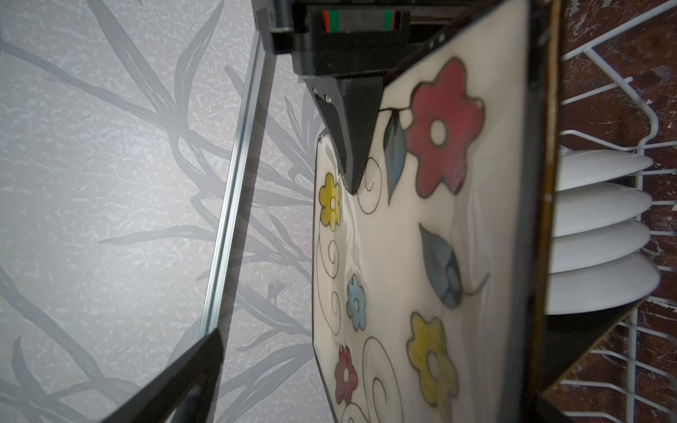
Query: Which way must you shift to be aligned with the plate at (607, 285): left or right?
Result: For the plate at (607, 285), it's right.
Query: Compute the distance along the gripper's forward axis from the finger tips to the plate at (607, 285).
Result: Something like 2.0 inches.
